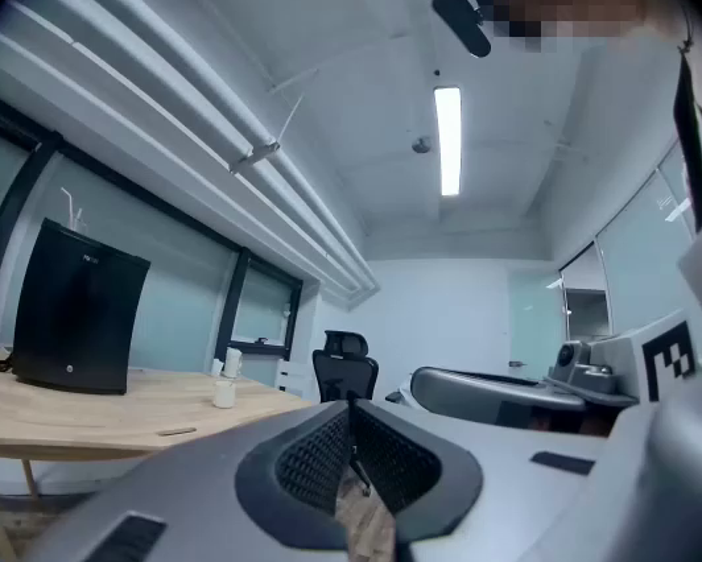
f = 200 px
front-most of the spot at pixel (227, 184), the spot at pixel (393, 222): the spot at pixel (227, 184)
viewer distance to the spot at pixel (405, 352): 8.6 ft
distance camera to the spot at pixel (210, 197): 3.7 ft
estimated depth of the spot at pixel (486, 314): 7.9 ft
